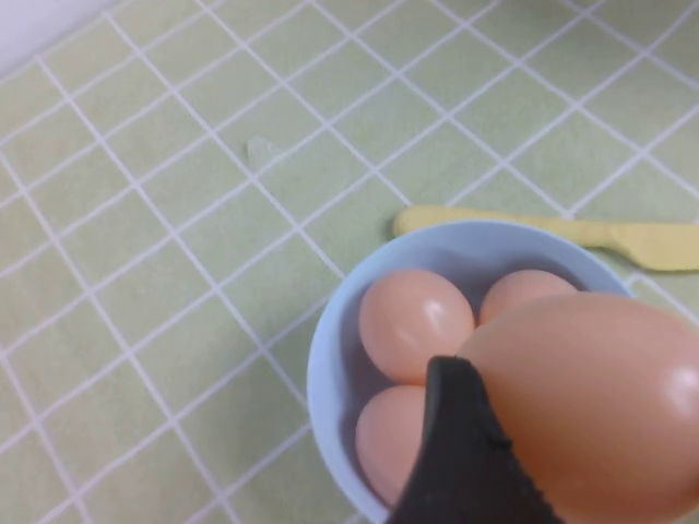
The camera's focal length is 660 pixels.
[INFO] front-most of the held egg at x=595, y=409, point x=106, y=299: The held egg at x=595, y=409.
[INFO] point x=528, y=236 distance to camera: 255 mm.
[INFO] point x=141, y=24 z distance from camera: 432 mm.
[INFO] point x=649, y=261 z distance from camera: 293 mm.
